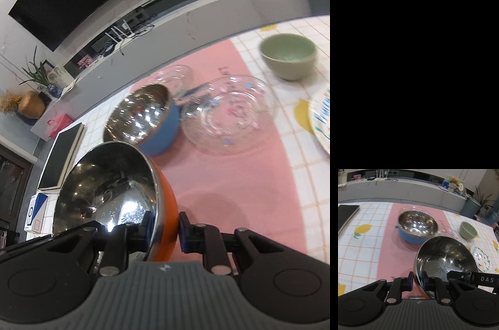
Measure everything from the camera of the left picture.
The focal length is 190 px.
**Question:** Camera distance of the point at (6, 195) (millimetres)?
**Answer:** 2008

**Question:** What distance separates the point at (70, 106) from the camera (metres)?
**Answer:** 1.706

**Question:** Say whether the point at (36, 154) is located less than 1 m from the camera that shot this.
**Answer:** no

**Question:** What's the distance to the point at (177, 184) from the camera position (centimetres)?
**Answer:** 26.7

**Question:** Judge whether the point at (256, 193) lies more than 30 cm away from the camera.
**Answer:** no

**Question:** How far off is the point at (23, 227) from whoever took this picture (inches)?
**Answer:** 63.0

